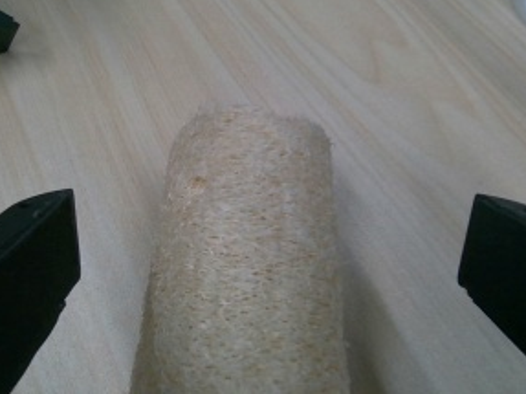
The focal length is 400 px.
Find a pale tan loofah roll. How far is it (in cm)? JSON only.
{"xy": [241, 332], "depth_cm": 7.8}
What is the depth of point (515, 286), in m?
0.074
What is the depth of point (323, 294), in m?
0.086
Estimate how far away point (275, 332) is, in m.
0.078
